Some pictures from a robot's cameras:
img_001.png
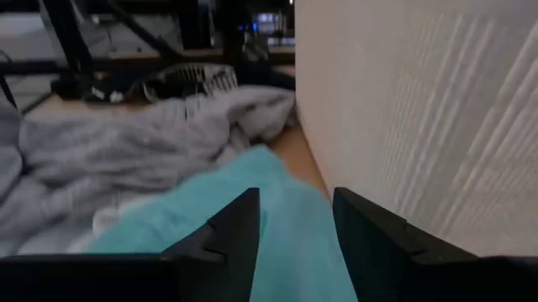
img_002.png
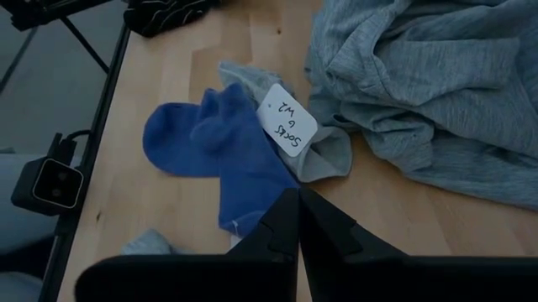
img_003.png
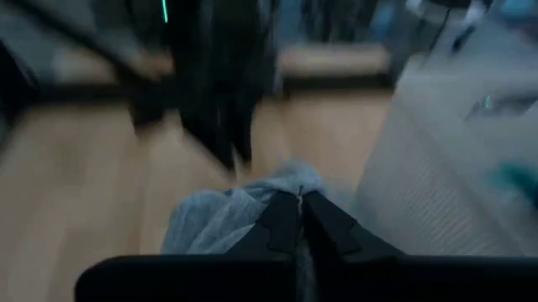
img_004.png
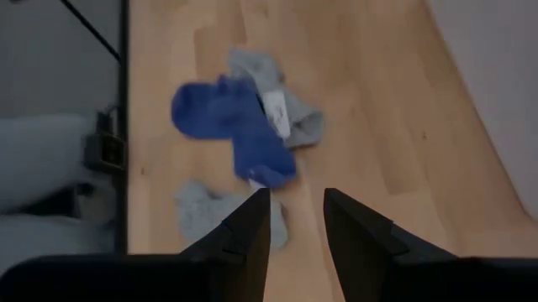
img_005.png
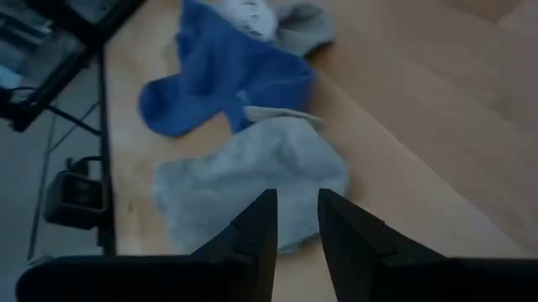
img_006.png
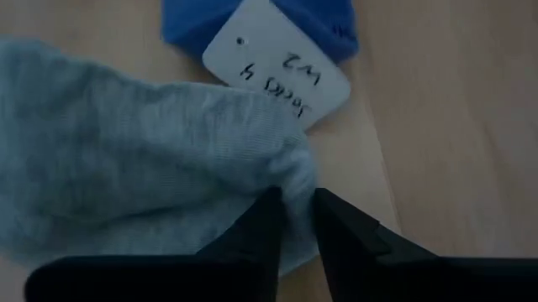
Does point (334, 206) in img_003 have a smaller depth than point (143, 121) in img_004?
yes

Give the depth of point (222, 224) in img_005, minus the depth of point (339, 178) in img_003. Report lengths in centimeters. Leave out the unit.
-25.5

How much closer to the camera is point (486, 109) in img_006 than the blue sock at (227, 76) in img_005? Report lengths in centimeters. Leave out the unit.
12.2

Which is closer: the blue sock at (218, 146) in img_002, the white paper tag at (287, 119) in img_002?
white paper tag

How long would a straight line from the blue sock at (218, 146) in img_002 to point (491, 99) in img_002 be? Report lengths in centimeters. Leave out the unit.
21.0

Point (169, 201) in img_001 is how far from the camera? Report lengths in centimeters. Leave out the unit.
16.3

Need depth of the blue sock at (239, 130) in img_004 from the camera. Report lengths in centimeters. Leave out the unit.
35.5

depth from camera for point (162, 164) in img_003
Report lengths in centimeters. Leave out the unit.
40.8

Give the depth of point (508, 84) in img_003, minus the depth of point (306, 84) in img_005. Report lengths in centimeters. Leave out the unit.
6.4

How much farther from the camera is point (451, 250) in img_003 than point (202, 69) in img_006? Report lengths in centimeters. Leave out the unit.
4.7

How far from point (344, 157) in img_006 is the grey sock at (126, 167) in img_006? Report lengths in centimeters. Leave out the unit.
8.9

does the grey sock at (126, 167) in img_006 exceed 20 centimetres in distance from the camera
no

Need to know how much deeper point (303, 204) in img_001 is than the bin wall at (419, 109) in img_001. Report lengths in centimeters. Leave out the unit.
5.9

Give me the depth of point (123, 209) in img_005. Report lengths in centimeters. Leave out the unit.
27.8

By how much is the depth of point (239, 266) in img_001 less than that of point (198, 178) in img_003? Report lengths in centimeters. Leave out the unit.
32.8

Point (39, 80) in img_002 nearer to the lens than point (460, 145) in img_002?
no

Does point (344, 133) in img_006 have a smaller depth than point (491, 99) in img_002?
yes

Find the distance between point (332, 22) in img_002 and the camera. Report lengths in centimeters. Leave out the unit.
20.2

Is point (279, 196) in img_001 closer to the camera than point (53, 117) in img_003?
yes

